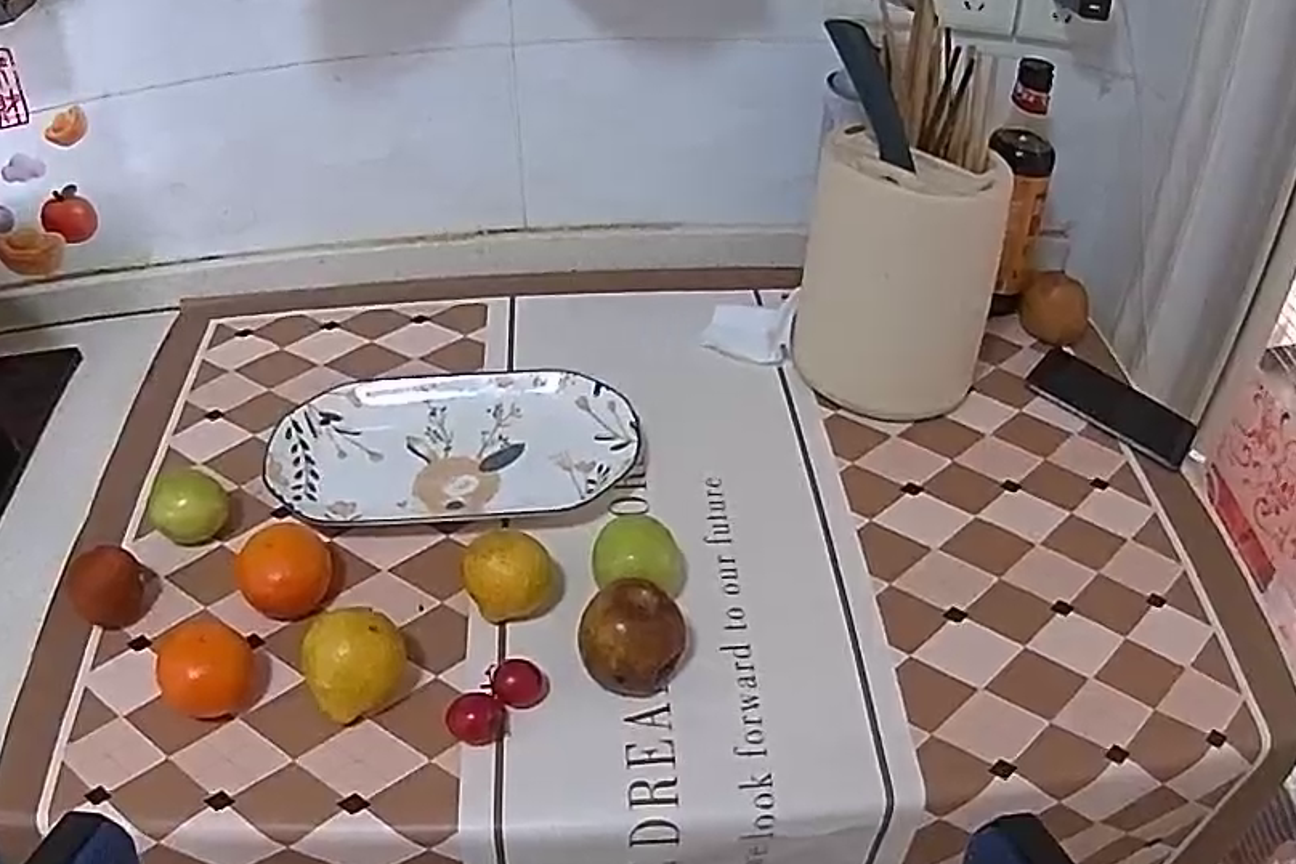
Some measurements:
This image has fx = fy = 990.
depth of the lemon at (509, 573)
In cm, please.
approximately 61.3cm
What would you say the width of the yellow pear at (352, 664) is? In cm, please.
approximately 6.6cm
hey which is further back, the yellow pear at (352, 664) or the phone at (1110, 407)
the phone
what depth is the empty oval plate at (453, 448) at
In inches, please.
approximately 29.5in
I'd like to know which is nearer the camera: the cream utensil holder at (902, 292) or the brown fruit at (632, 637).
the brown fruit
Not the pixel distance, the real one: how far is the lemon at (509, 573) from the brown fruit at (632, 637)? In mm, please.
approximately 92mm
